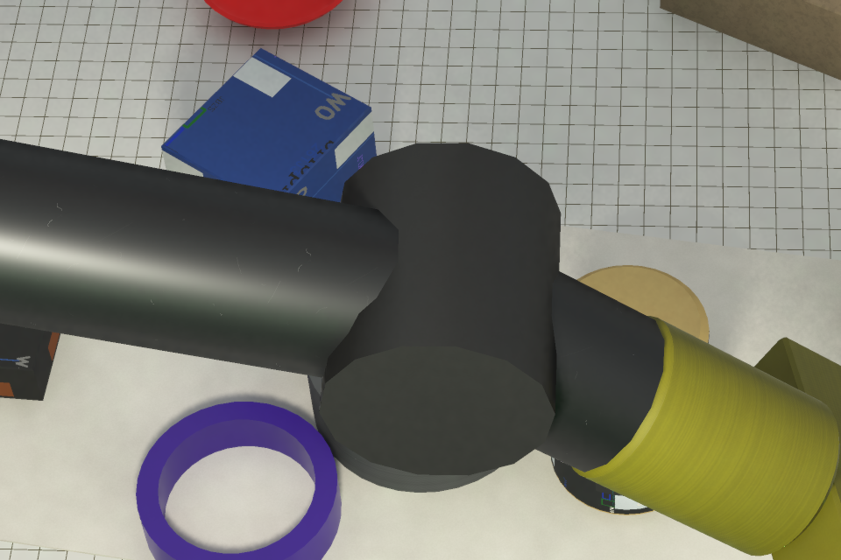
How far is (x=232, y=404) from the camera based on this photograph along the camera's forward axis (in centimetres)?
123.9

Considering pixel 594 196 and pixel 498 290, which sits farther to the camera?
pixel 594 196

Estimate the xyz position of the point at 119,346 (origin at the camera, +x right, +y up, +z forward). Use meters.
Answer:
(-0.155, -0.034, 1.293)

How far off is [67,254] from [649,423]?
0.201 m

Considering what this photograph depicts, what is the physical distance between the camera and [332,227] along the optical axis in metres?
0.798

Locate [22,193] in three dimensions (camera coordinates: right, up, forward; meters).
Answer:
(-0.122, 0.026, 0.769)

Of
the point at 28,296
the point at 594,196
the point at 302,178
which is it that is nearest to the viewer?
the point at 28,296

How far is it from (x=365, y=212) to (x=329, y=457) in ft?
1.379

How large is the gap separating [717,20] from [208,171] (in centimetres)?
35.0

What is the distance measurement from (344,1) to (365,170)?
0.612 meters

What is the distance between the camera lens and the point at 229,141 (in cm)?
119.4

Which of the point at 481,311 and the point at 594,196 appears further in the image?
the point at 594,196

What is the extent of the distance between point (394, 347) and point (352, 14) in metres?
0.671

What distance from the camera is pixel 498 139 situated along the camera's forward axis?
1.364 metres

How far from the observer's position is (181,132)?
47.20 inches

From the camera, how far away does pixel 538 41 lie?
140.5 cm

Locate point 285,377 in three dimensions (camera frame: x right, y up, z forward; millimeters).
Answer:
(-69, -49, 1276)

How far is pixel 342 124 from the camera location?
1196 millimetres

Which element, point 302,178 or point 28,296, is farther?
point 302,178

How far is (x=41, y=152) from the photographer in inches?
30.92

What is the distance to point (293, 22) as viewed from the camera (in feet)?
4.582

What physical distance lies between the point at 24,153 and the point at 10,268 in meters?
0.038

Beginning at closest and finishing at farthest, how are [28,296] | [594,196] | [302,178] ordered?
[28,296]
[302,178]
[594,196]
